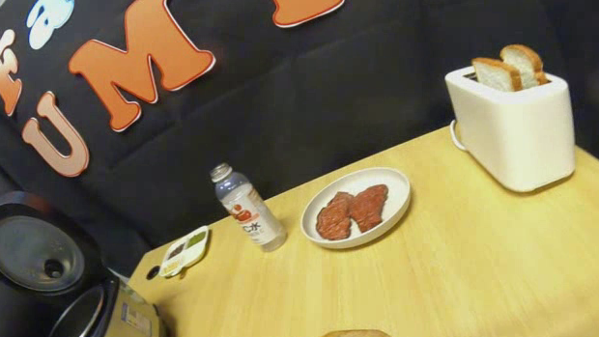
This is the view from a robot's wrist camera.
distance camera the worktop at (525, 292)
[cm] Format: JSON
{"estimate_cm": 22.3}
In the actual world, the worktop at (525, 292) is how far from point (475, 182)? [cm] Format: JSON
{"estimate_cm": 24.1}
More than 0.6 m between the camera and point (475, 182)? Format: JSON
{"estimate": false}
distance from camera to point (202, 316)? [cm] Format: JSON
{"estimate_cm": 46.6}
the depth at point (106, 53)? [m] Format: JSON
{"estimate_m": 0.634}
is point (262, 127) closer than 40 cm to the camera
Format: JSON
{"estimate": false}
